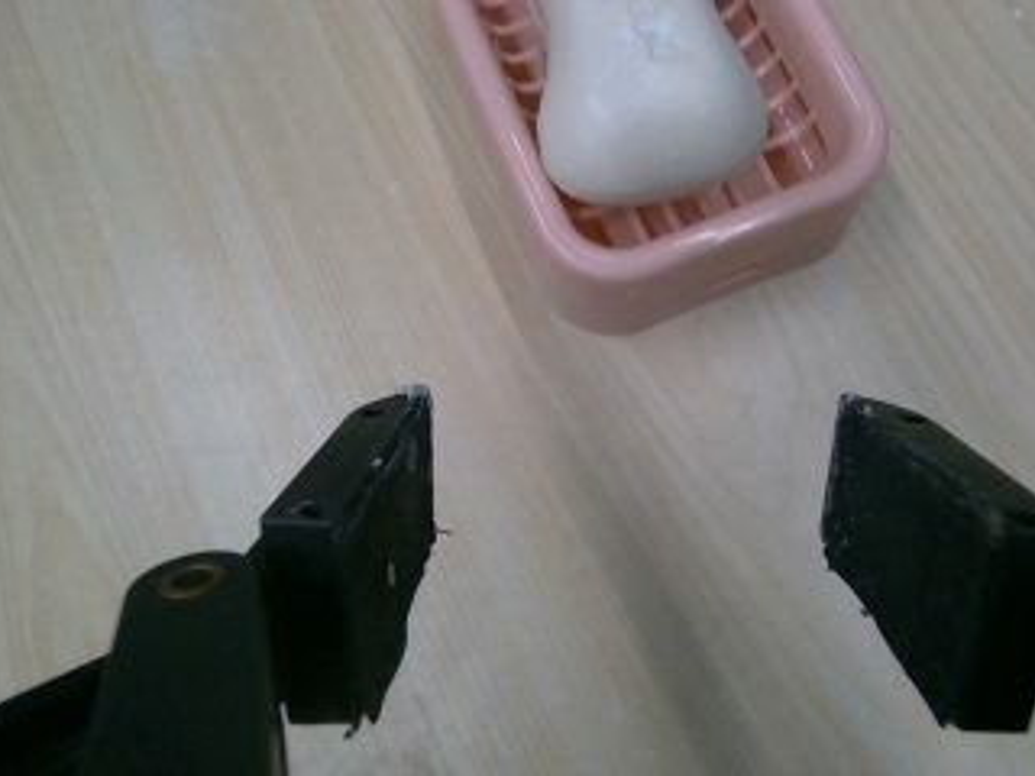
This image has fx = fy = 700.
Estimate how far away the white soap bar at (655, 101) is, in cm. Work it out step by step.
Actual size: about 4.5 cm
Opposite edges: (544, 101), (761, 101)
Apparent size = 761 - 544 = 217 px
Depth = focal length * actual size / apparent size = 700 * 4.5 / 217 = 14.5 cm
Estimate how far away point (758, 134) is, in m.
0.15
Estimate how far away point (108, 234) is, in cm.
19.5
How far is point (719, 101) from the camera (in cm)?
14.2
